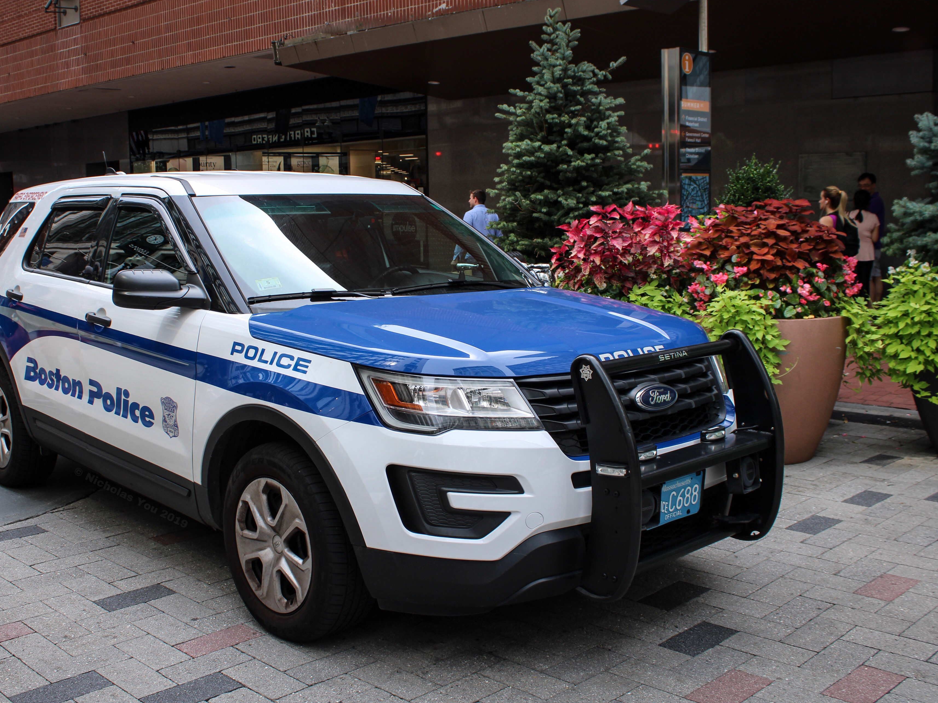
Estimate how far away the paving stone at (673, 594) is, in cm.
420.3
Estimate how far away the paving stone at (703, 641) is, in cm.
377.3
